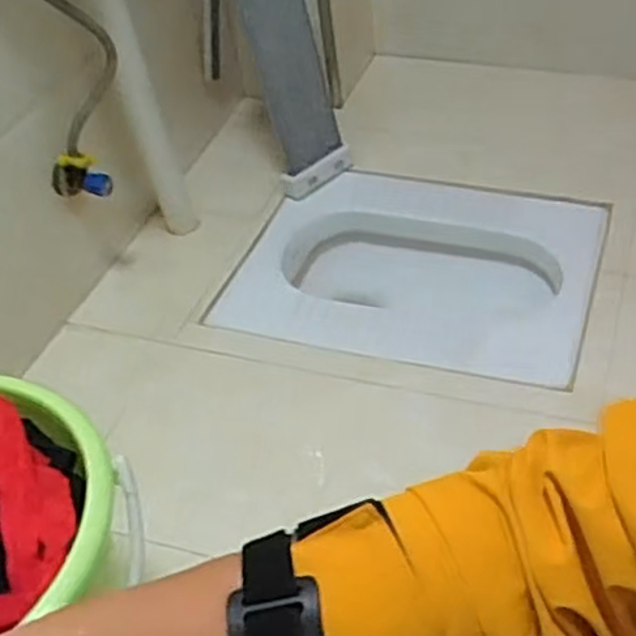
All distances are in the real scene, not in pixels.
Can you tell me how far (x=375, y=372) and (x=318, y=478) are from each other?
0.173 m

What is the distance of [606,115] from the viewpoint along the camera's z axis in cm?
139.2

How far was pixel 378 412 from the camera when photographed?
3.398 feet

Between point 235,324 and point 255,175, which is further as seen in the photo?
point 255,175

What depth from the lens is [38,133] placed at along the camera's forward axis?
112.3cm

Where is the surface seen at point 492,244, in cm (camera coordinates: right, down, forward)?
(27.8, -11.3, 128.5)

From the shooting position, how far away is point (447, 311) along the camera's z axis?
119.2 cm

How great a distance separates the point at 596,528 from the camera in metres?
0.290

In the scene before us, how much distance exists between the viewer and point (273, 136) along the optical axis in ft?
4.490

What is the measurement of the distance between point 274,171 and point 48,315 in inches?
16.61

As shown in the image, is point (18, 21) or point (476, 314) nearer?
point (18, 21)

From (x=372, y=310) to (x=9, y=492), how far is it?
2.086ft

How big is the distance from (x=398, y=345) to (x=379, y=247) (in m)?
0.267

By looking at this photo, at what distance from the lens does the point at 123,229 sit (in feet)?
4.190

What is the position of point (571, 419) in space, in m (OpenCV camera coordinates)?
(0.320, 0.129, 1.006)

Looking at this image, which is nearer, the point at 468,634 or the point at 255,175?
the point at 468,634

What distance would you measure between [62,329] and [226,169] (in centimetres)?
37.8

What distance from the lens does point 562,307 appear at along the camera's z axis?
1.170m

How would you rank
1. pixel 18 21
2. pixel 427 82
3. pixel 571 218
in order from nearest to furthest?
pixel 18 21, pixel 571 218, pixel 427 82

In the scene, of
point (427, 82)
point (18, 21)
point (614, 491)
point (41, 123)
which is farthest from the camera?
point (427, 82)

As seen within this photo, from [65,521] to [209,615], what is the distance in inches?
14.45

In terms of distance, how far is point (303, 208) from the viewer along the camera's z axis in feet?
4.475

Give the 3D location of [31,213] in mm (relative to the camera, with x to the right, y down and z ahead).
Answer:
(-374, -135, 1156)
